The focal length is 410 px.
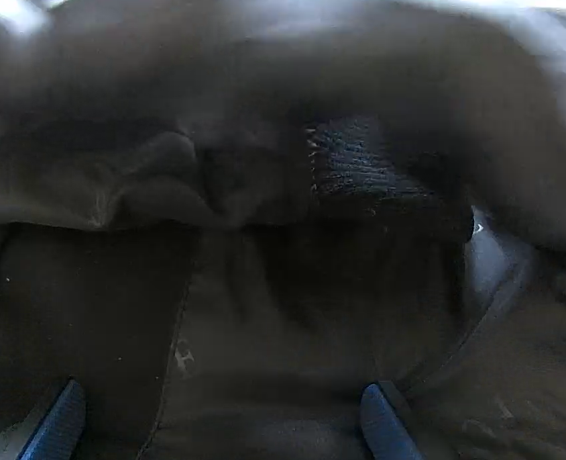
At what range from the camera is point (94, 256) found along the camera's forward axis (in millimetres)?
120

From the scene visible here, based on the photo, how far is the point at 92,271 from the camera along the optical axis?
11.7cm

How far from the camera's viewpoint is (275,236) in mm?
132

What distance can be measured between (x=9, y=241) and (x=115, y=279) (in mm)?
46

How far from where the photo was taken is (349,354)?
110 mm

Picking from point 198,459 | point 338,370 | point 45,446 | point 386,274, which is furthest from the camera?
point 386,274

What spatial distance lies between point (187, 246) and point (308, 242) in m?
0.04

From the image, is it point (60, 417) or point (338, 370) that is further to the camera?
point (338, 370)

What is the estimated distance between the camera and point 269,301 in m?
0.12

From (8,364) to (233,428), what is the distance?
0.07 m

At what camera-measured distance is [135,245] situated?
0.409ft

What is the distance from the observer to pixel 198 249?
127 millimetres

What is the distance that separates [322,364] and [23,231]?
0.355 ft

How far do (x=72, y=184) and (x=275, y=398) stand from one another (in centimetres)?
8.7

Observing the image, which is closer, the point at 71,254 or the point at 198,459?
the point at 198,459

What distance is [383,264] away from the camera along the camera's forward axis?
0.13 meters

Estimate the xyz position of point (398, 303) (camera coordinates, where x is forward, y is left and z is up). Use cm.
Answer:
(12.2, -3.6, -2.1)

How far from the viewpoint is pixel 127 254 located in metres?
0.12

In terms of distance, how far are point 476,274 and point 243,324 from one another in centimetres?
7.9

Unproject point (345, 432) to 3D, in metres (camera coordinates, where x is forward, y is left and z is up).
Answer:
(0.096, -0.018, -0.051)

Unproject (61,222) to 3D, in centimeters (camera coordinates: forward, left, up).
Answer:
(11.6, 6.9, 0.4)

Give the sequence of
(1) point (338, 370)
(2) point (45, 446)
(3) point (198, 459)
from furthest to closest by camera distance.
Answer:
(1) point (338, 370), (3) point (198, 459), (2) point (45, 446)
